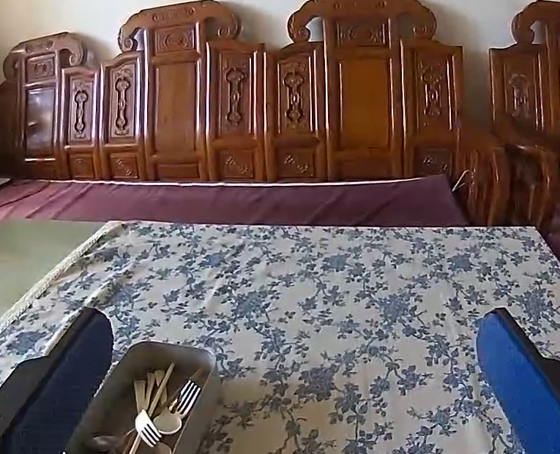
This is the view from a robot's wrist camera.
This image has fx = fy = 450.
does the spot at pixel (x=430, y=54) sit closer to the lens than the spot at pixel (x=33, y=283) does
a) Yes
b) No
b

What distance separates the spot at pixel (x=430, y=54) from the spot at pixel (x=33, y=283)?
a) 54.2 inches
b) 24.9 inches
a

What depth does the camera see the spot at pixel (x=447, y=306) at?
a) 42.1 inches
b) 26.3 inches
b

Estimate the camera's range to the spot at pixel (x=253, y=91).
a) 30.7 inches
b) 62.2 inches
b

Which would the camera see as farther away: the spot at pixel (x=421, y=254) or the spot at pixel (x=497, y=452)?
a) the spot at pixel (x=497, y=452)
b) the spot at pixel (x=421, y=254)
b

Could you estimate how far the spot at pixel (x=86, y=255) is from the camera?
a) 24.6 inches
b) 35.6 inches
b

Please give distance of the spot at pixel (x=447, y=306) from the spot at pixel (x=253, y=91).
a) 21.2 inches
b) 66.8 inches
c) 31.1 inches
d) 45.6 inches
d

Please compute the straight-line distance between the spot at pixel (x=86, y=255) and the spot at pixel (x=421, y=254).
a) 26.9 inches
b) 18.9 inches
a

